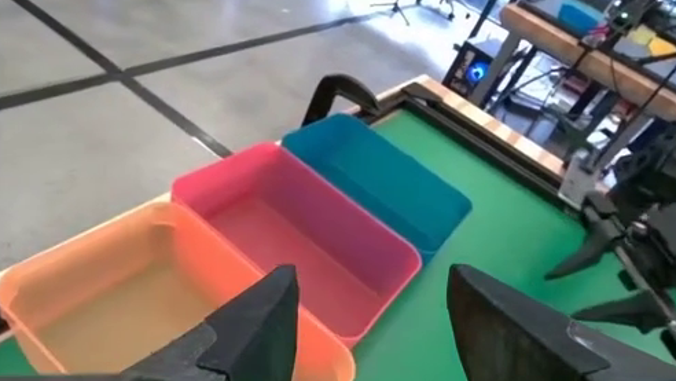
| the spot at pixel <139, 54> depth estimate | 198 cm |
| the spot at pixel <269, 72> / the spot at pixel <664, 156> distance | 201 cm |
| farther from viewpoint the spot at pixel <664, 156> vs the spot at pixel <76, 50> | the spot at pixel <76, 50> |
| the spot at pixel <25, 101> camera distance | 148 cm |
